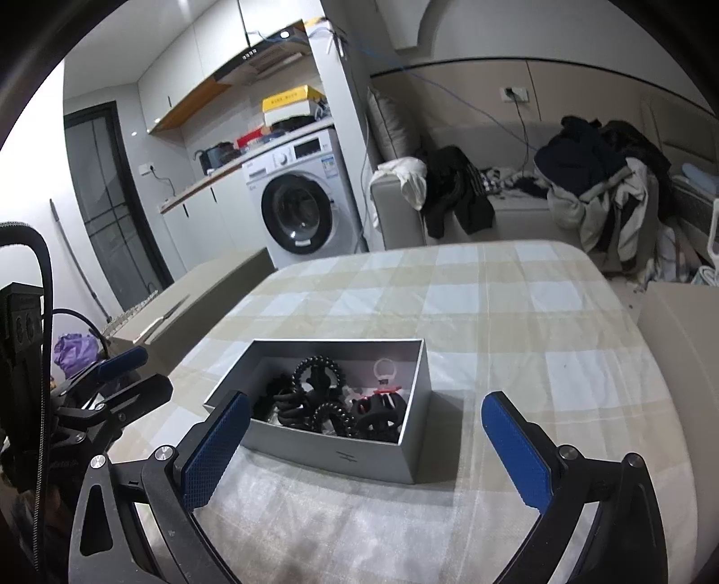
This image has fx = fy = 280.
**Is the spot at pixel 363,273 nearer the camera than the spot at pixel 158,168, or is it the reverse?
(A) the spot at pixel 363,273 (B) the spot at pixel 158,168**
A

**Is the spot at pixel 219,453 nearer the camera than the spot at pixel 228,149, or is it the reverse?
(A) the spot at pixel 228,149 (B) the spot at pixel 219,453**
B

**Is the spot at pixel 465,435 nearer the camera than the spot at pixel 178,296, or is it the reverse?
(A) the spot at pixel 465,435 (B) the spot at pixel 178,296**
A

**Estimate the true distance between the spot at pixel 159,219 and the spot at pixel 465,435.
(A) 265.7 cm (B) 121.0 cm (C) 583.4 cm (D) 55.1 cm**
A

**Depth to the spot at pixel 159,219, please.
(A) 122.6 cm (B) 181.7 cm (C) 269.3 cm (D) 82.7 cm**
B

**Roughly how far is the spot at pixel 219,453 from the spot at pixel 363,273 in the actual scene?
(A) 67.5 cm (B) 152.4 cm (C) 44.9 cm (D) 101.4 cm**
C

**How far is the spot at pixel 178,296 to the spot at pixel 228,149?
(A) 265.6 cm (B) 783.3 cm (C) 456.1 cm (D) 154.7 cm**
D

